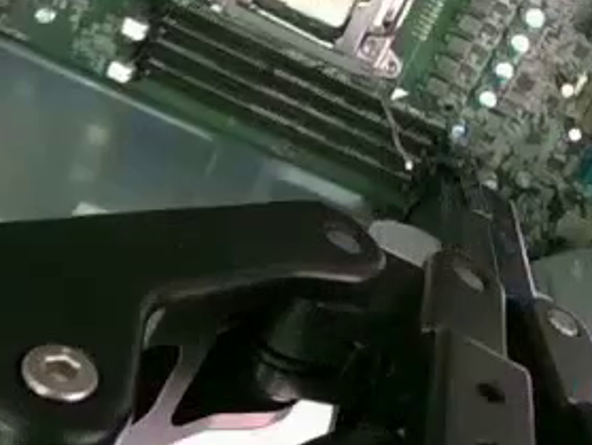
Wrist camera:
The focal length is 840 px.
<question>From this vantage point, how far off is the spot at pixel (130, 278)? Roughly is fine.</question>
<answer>9 cm</answer>
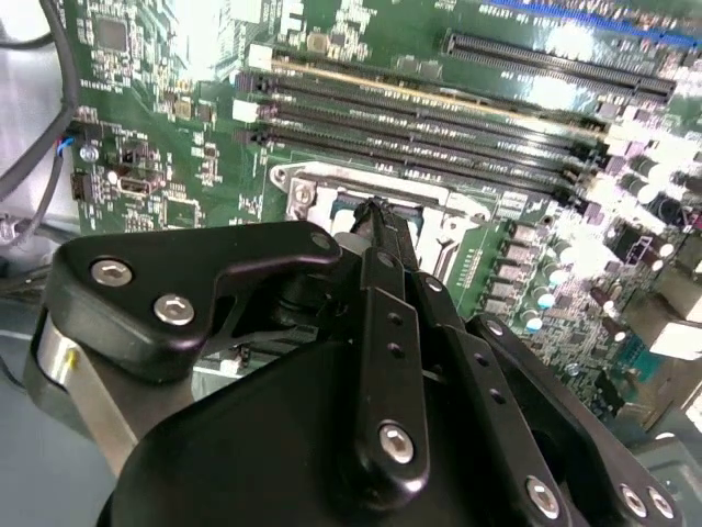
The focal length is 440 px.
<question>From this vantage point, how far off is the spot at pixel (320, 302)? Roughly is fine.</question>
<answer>11 cm</answer>
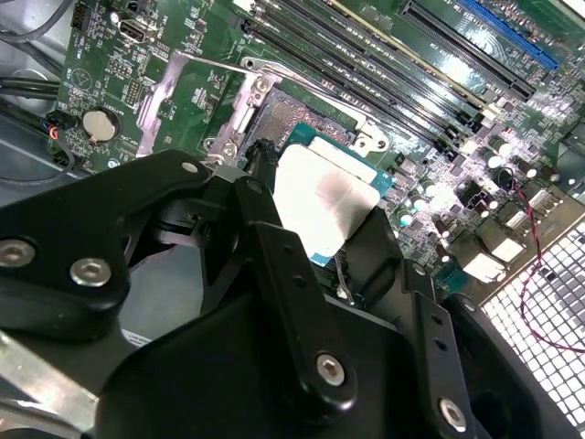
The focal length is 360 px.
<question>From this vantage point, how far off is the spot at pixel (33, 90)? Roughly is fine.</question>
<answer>23 cm</answer>
